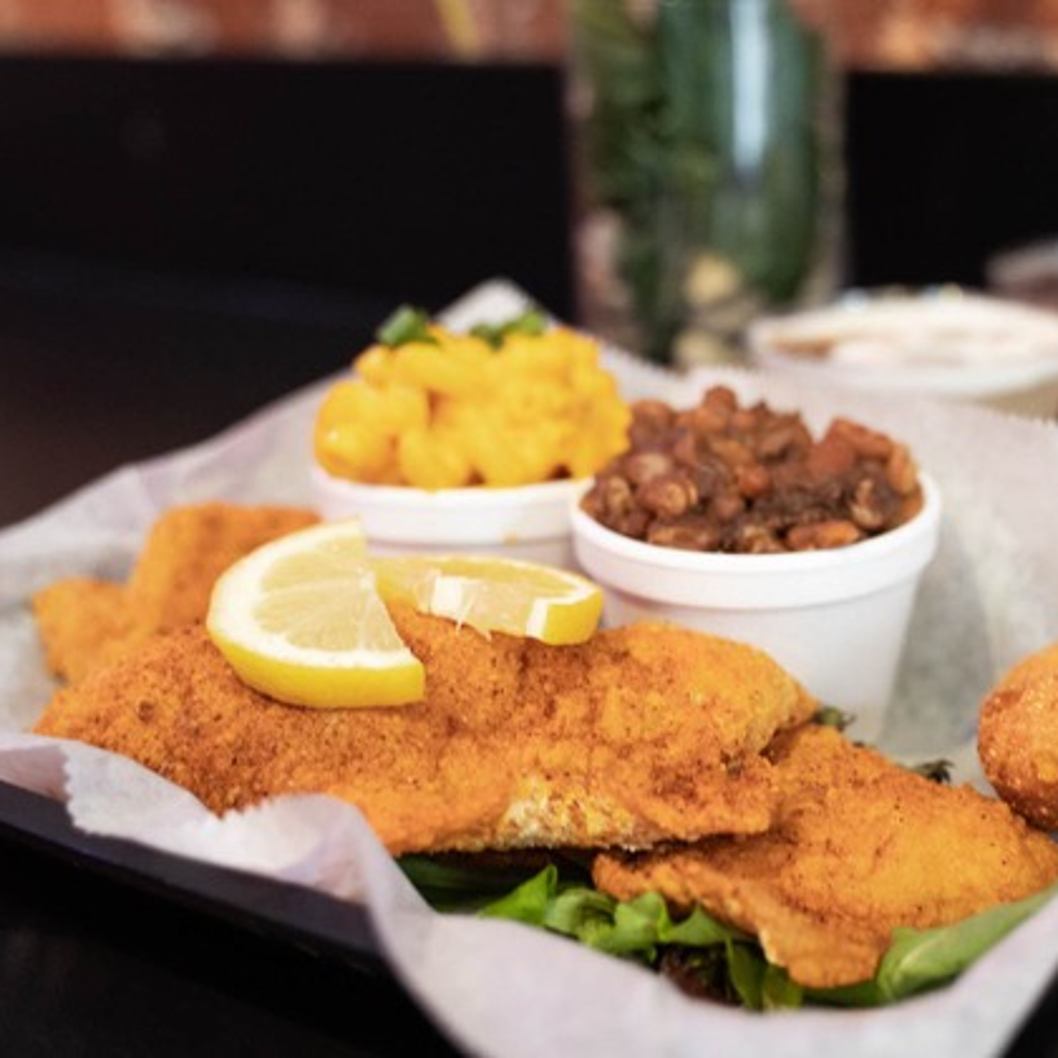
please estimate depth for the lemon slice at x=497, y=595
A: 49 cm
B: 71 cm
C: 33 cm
A
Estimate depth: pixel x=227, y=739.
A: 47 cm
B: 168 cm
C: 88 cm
A
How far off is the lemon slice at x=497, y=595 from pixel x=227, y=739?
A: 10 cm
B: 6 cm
B
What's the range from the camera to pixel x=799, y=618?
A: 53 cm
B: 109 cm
A
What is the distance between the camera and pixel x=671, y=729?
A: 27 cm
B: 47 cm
B
